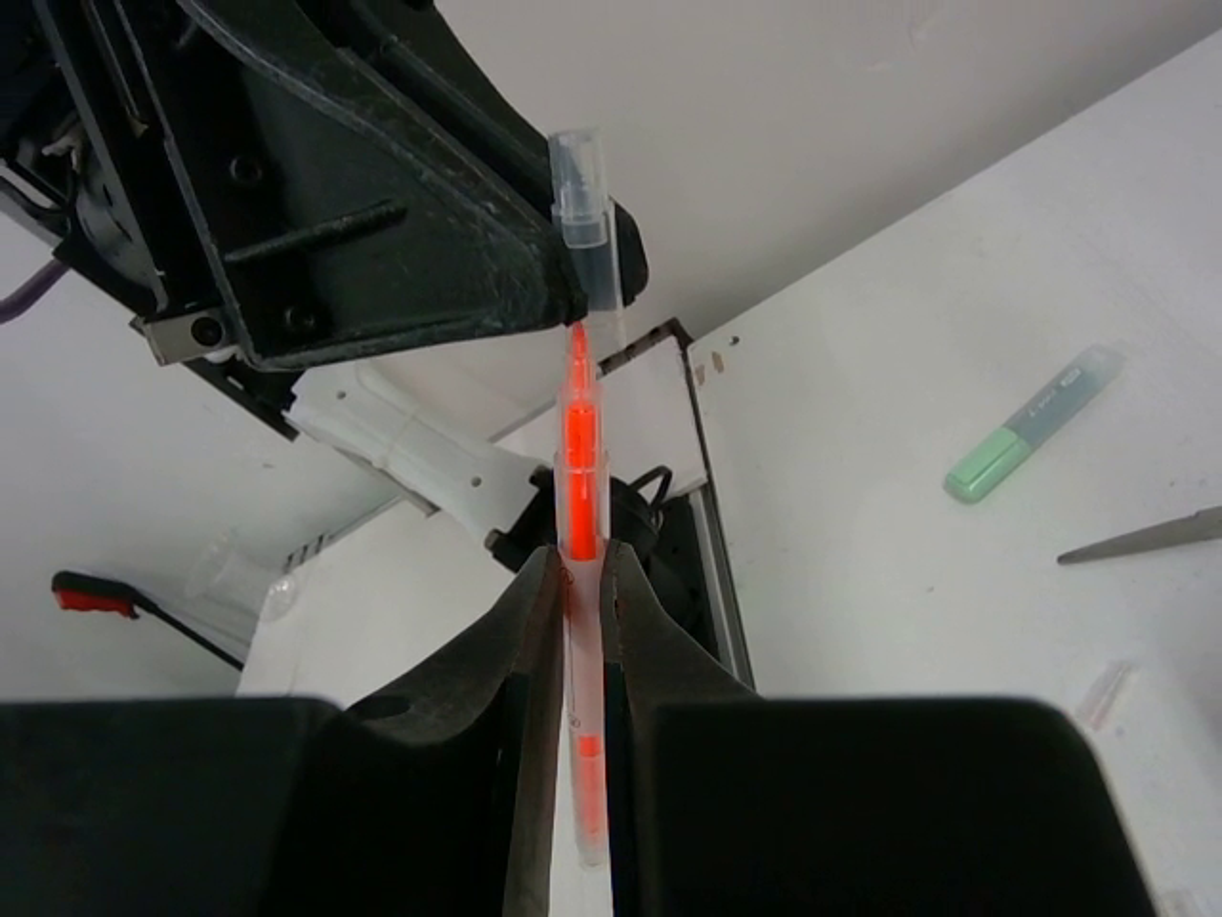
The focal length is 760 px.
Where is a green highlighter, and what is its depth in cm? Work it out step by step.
Pixel: (1075, 386)
Endpoints: (954, 496), (1112, 352)
Size in pixels = sqrt((1112 - 954)^2 + (496 - 352)^2) = 214 px
True size: about 12.0 cm
Depth = focal length * true size / size in pixels = 760 * 12.0 / 214 = 42.6 cm
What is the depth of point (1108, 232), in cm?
48.4
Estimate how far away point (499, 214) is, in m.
0.113
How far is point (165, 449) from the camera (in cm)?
82.7
